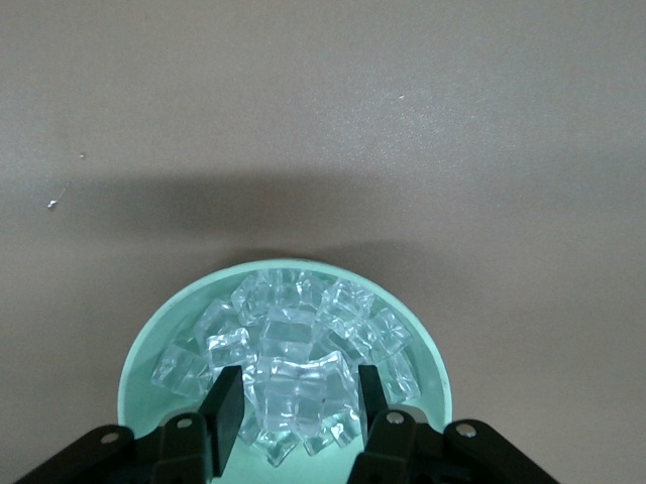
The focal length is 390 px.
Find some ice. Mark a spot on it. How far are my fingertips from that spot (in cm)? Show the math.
Where the fingertips would meet: pixel (299, 385), depth ≈ 16.4 cm
Ice: pixel (183, 372), depth ≈ 17.4 cm
Forward = object depth - fingertip depth = 17.4 - 16.4 = 1.0 cm
Right of the fingertips ≈ -5.3 cm
Down from the fingertips ≈ -0.2 cm
Total distance = √(forward² + right² + down²) = √(1.0² + (-5.3)² + (-0.2)²) = 5.4 cm
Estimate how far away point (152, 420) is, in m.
0.171
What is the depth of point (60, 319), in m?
0.206
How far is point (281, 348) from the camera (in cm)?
17.8
